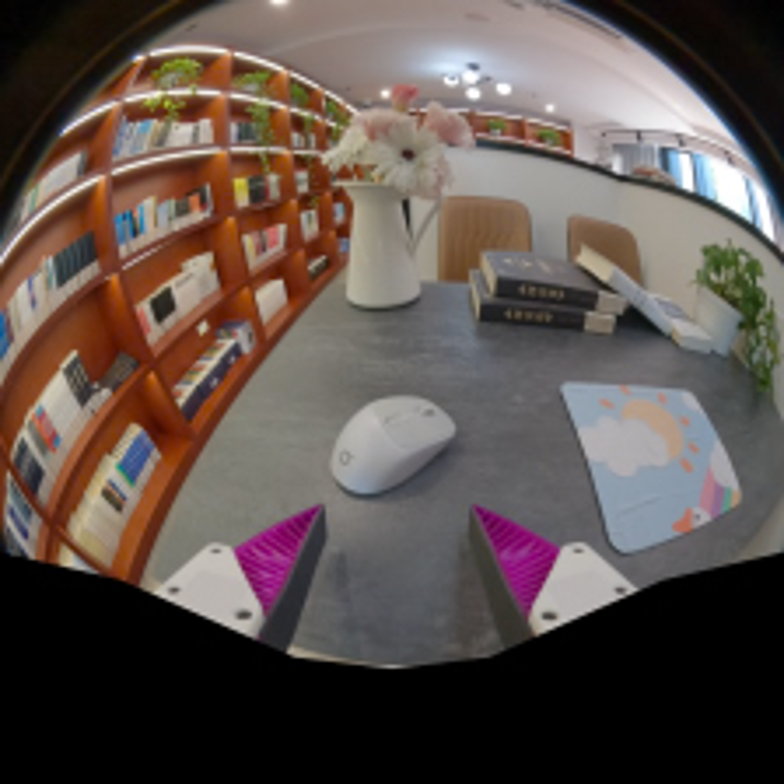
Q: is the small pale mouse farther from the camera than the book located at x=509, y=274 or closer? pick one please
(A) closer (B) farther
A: (A) closer
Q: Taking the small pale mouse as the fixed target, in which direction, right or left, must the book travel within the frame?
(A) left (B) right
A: (A) left
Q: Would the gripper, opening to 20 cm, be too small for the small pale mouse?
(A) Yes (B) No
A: (B) No
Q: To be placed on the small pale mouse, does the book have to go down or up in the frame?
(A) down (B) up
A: (A) down
